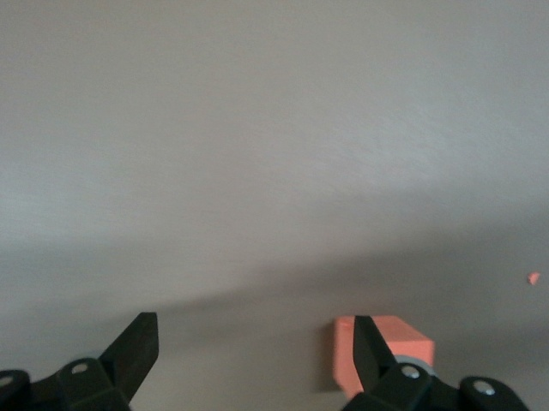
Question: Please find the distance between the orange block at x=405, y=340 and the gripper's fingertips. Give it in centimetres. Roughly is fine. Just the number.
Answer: 15

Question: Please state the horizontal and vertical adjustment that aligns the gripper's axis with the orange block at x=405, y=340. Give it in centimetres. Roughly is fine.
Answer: 11 right and 5 down

